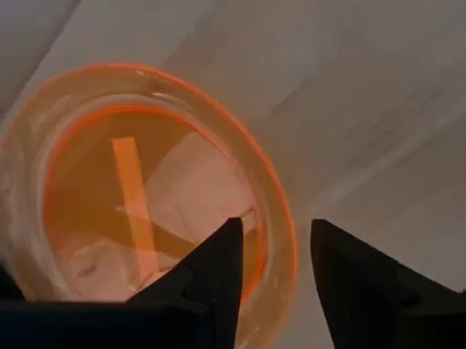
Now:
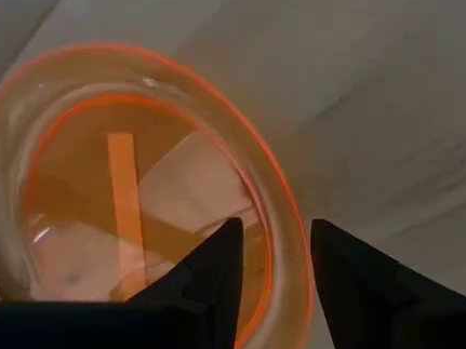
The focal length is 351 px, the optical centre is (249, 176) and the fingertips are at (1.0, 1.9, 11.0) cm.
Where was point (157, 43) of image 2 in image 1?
[148, 58]
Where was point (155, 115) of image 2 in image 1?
[151, 118]
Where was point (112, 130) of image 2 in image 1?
[117, 136]
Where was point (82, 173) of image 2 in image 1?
[92, 177]
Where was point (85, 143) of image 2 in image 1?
[93, 150]
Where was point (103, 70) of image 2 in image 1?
[104, 85]
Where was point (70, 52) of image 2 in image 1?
[75, 73]
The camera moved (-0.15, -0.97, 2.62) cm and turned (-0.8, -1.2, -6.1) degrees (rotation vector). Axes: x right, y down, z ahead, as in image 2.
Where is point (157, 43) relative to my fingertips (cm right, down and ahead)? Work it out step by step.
Match in image 1: (148, 58)
Lens distortion: small
Corrected for the turn = (148, 58) rotated by (0.8, 1.2, 6.1) degrees = (169, 43)
Disparity in x = 169 - 157 = 12 px
Pixels from centre = 169 - 249 = -80 px
Depth = (focal length * move right - pixels from centre * move ahead) / disparity = (351 * (-0.15) - (-80) * 2.62) / 12 = (-52.65 - (-209.6)) / 12 = 156.95 / 12 = 13.1 cm
Right of the camera = (x - centre x) * depth / focal length = (157 - 249) * 13.1 / 351 = -3.4 cm
Down from the camera = (y - centre y) * depth / focal length = (43 - 176) * 13.1 / 351 = -5.0 cm
From the fingertips = (right, down, depth) - fingertips = (-3.4, -5.0, 13.1) - (1.0, 1.9, 11.0) = (-4.4, -6.9, 2.1) cm
Between the fingers? no
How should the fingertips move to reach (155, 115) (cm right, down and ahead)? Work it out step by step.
Match in image 1: (151, 118)
Lens distortion: small
Corrected for the turn = (151, 118) rotated by (0.8, 1.2, 6.1) degrees = (166, 104)
Disparity in x = 166 - 155 = 11 px
Pixels from centre = 166 - 249 = -83 px
Depth = (focal length * move right - pixels from centre * move ahead) / disparity = (351 * (-0.15) - (-83) * 2.62) / 11 = (-52.65 - (-217.46)) / 11 = 164.81 / 11 = 15.0 cm
Right of the camera = (x - centre x) * depth / focal length = (155 - 249) * 15.0 / 351 = -4.0 cm
Down from the camera = (y - centre y) * depth / focal length = (115 - 176) * 15.0 / 351 = -2.6 cm
From the fingertips = (right, down, depth) - fingertips = (-4.0, -2.6, 15.0) - (1.0, 1.9, 11.0) = (-5.0, -4.5, 4.0) cm
Between the fingers? no
